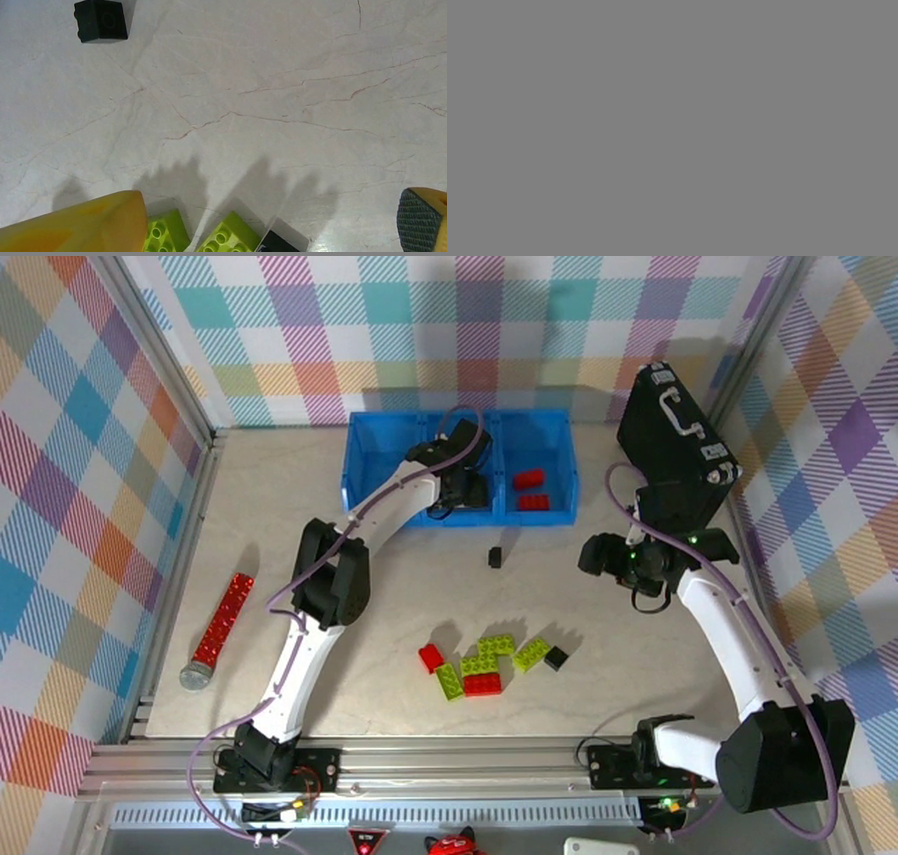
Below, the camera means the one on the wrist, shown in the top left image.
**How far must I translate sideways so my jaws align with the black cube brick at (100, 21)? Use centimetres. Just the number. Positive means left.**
13.0

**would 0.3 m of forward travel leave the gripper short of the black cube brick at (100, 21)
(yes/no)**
no

